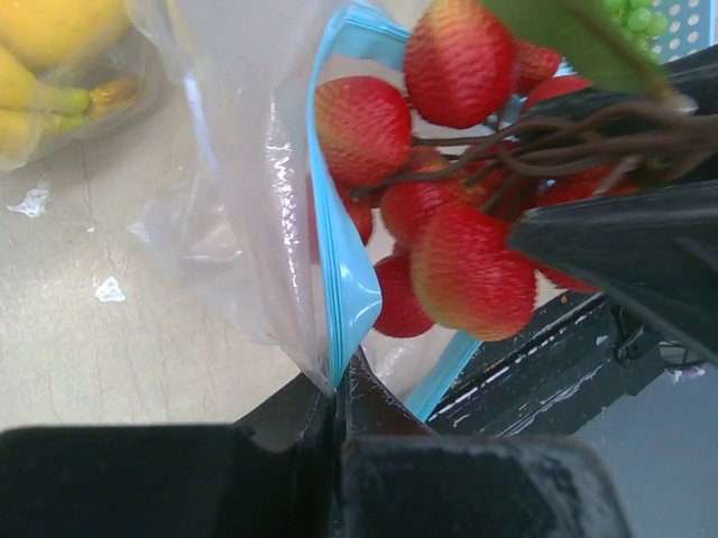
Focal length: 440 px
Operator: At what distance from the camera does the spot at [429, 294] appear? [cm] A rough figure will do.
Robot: Approx. 14 centimeters
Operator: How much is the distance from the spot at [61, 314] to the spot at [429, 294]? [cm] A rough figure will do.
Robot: Approx. 26 centimeters
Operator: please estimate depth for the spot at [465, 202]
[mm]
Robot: Approx. 138 millimeters
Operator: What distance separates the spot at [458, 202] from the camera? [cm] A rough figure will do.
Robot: Approx. 14 centimeters
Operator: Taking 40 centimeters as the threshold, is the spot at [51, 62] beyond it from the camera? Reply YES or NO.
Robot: NO
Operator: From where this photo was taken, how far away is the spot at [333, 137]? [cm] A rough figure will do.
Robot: Approx. 13 centimeters
